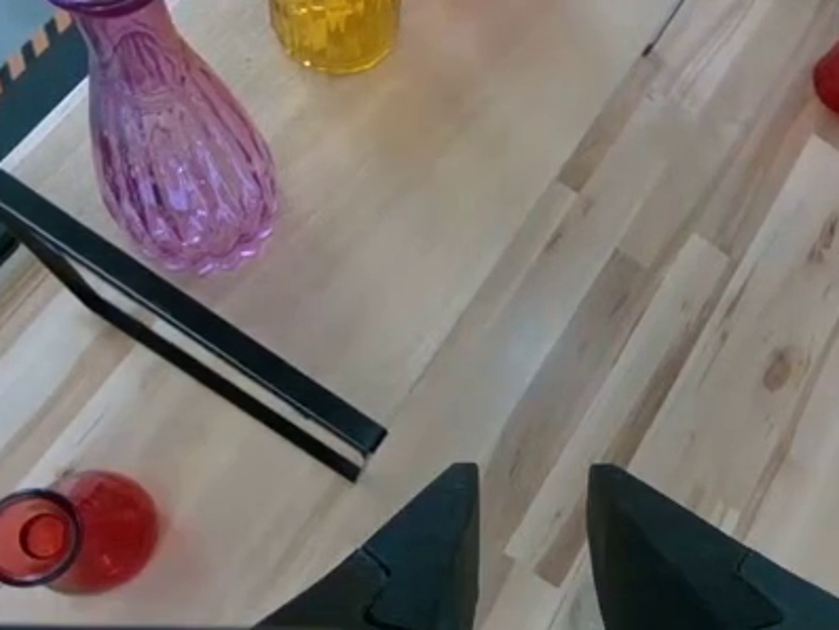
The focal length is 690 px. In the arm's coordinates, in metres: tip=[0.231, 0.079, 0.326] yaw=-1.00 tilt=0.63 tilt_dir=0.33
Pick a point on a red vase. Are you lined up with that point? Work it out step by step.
Red vase: pixel (66, 533)
Where the gripper would land if lowered vertically: (406, 540)
Gap right in the picture ~ -0.163 m
Gap up in the picture ~ 0.000 m
Picture right, in the arm's axes = (cos(yaw), sin(yaw)) = (cos(-1.00), sin(-1.00)) = (0.540, -0.841)
Picture up, in the arm's axes = (-sin(yaw), cos(yaw)) = (0.841, 0.540)
Move = gap right * picture right + gap up * picture up = -0.163 * (0.540, -0.841) + 0.000 * (0.841, 0.540) = (-0.088, 0.137) m
New position = tip + move = (0.231, 0.079) + (-0.088, 0.137) = (0.143, 0.216) m
Distance to move = sqrt((-0.088)**2 + 0.137**2) = 0.163 m
Lined up (within 0.02 m)? 0.163 >= 0.02, so no
